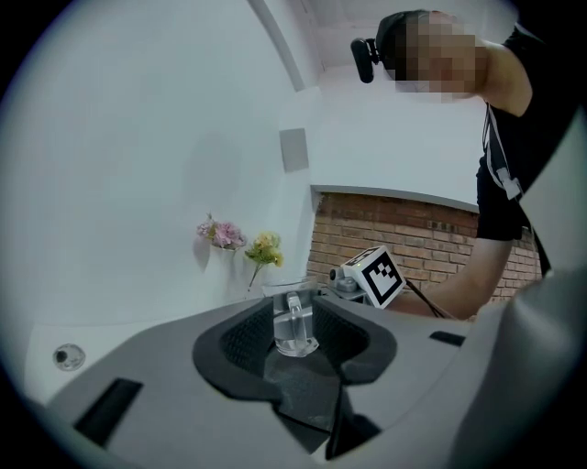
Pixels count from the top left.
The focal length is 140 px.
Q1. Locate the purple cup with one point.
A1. not in this picture

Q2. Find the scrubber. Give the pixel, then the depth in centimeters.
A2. scrubber not visible

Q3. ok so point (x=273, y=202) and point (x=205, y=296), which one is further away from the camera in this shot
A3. point (x=273, y=202)

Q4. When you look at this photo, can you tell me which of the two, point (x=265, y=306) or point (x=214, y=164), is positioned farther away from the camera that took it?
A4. point (x=214, y=164)

